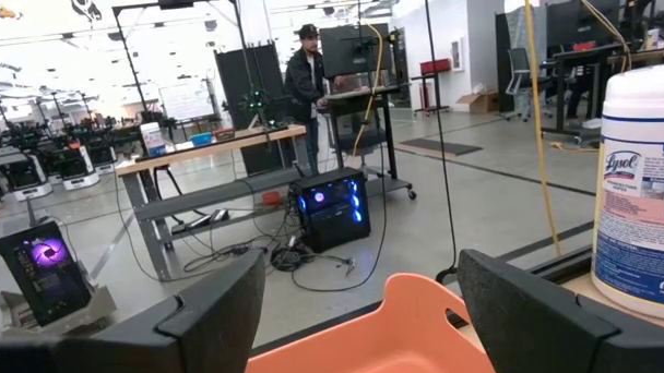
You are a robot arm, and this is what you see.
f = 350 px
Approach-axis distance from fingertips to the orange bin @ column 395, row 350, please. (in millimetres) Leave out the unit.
159
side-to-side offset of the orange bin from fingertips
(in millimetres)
right by 52
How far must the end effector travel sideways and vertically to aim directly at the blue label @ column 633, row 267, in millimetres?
right by 228; down by 87
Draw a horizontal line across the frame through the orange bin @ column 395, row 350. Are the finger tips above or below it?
above
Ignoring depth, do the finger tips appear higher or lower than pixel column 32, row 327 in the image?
higher
